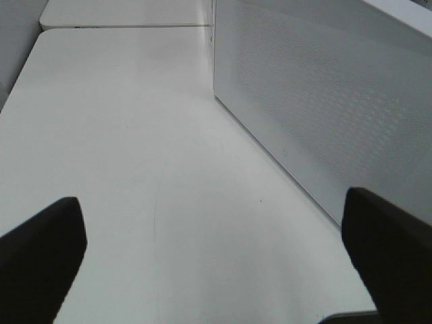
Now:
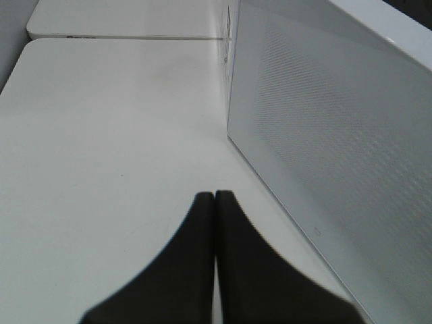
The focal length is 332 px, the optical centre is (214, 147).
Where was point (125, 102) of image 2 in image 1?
[127, 75]
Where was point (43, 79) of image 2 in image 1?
[56, 60]
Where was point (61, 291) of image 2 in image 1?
[82, 207]
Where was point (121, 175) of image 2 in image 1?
[127, 128]
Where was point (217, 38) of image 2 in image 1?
[204, 25]
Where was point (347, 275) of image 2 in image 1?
[309, 185]
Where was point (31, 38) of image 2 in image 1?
[43, 30]
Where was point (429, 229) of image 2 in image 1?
[351, 116]
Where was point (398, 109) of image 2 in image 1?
[322, 30]
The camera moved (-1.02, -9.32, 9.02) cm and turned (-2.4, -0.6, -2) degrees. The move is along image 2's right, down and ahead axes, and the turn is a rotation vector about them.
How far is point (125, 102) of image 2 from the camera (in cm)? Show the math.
Match in image 1: (127, 75)
Lens distortion: small
Corrected for the turn = (127, 75) rotated by (2.4, 0.6, 2) degrees = (133, 58)
Disparity in y = 58 - 102 = -44 px
Pixels from centre = 58 - 147 = -89 px
Depth = (focal length * move down - pixels from centre * move ahead) / disparity = (332 * (-9.32) - (-89) * 9.02) / (-44) = (-3094.24 - (-802.78)) / (-44) = -2291.46 / (-44) = 52.1 cm
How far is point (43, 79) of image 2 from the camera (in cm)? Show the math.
Match in image 1: (56, 60)
Lens distortion: small
Corrected for the turn = (56, 60) rotated by (2.4, 0.6, 2) degrees = (62, 40)
Disparity in y = 40 - 79 = -39 px
Pixels from centre = 40 - 147 = -107 px
Depth = (focal length * move down - pixels from centre * move ahead) / disparity = (332 * (-9.32) - (-107) * 9.02) / (-39) = (-3094.24 - (-965.14)) / (-39) = -2129.1 / (-39) = 54.6 cm
